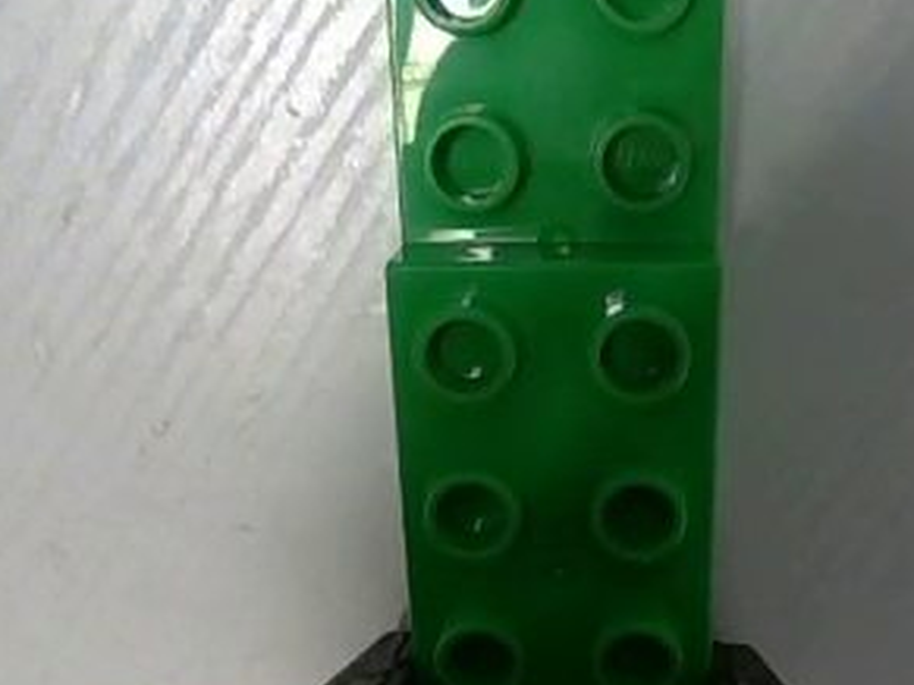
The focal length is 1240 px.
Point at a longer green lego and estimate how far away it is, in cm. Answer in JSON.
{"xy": [557, 14], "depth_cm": 11.6}
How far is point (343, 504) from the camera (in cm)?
14.3
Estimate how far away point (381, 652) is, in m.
0.137
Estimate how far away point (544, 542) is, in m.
0.125
